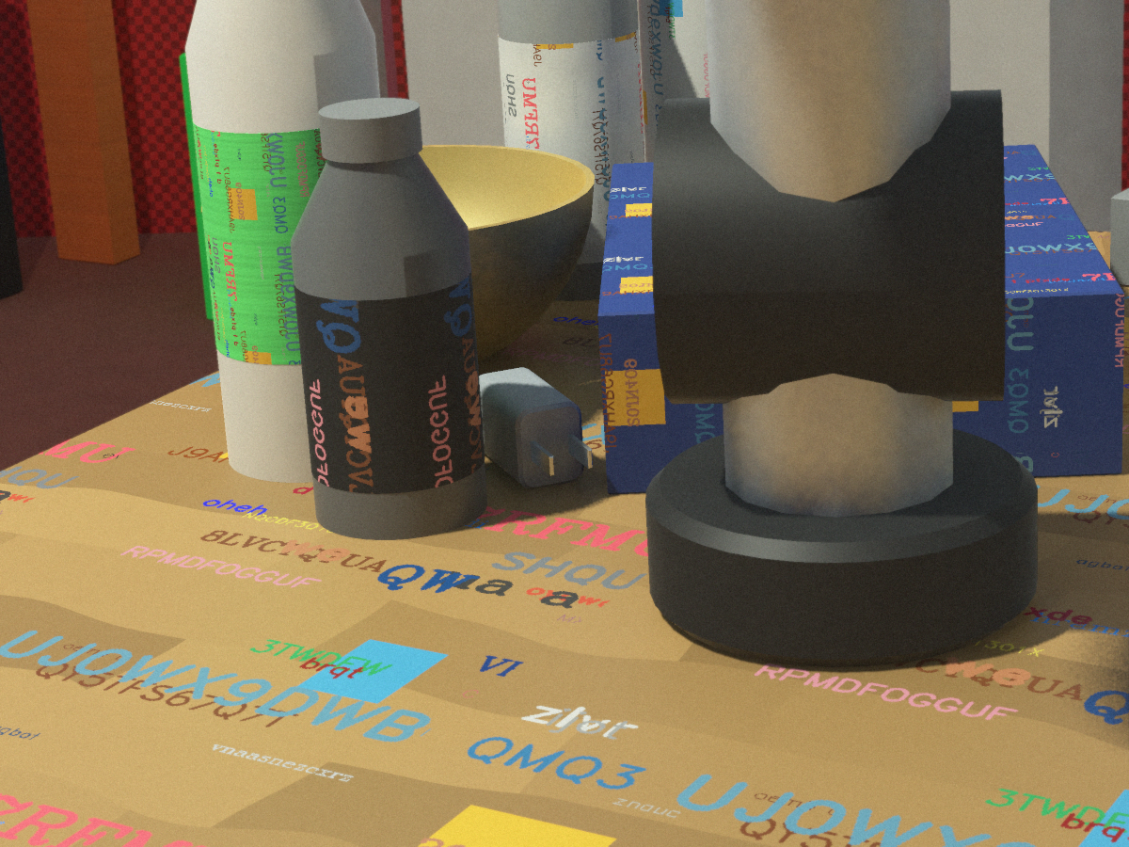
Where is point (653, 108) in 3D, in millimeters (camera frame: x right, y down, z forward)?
(36, -127, 1034)

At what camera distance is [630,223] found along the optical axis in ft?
2.900

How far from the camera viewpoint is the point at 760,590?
0.666 m

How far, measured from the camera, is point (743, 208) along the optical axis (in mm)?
649

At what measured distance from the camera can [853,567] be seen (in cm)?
65.7

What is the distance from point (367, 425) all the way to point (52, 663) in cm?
12.1

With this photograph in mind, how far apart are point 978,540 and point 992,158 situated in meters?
0.099

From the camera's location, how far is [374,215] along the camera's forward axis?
29.50 inches

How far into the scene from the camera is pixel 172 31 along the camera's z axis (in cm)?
433.6

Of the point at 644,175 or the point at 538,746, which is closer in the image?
the point at 538,746

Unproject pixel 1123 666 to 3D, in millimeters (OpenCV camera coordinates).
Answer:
(144, 63, 661)

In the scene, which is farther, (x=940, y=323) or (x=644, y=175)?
(x=644, y=175)

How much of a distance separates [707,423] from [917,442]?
4.96 inches

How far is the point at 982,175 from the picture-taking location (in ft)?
2.108

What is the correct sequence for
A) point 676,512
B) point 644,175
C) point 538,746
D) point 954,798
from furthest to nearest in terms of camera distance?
point 644,175, point 676,512, point 538,746, point 954,798

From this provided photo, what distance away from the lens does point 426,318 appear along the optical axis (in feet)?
2.484

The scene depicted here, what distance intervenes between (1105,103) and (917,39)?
206.1 cm
